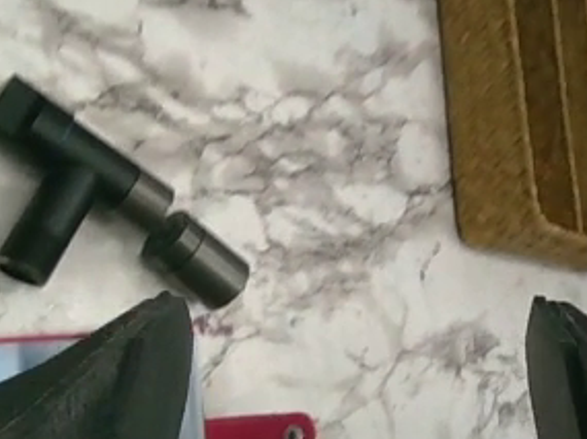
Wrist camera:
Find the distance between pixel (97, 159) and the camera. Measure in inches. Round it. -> Its depth is about 13 in.
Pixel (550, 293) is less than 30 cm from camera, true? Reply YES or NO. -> NO
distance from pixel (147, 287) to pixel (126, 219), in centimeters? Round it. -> It comes to 4 cm.
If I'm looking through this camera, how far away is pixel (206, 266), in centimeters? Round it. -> The depth is 35 cm.
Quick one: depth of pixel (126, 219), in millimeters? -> Its depth is about 334 mm.
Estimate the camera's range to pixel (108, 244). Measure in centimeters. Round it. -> It's roughly 35 cm from the lens.
